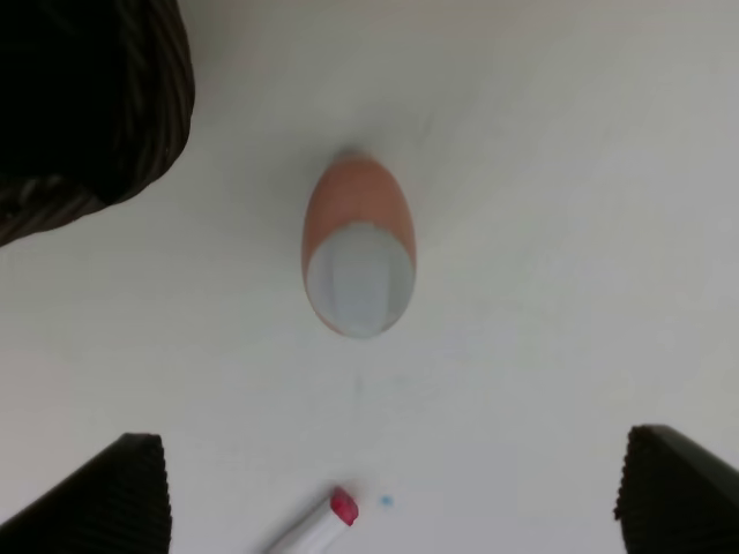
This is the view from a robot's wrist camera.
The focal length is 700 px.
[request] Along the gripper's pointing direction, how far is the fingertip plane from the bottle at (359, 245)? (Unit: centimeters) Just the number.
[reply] 5.9
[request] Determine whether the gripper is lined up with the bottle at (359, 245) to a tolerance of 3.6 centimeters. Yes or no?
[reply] Yes
